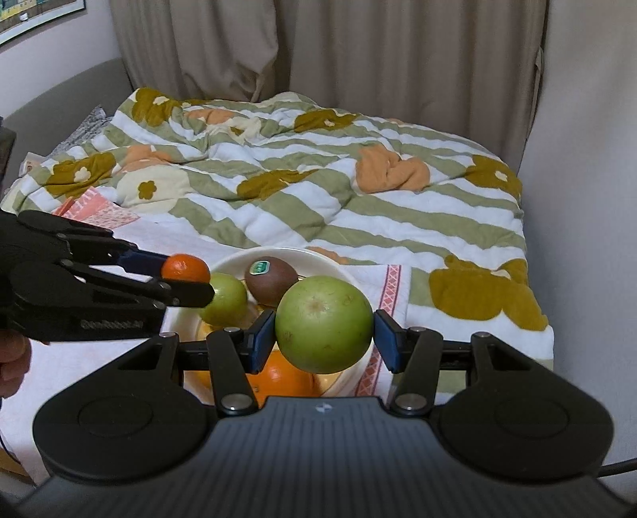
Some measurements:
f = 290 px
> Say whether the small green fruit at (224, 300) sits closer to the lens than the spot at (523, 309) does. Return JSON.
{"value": true}
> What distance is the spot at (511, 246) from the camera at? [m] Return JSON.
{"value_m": 0.604}
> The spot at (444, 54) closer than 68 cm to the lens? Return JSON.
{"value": false}
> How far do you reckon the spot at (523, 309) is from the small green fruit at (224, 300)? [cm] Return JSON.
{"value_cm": 43.5}
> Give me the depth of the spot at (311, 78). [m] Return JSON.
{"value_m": 1.231}
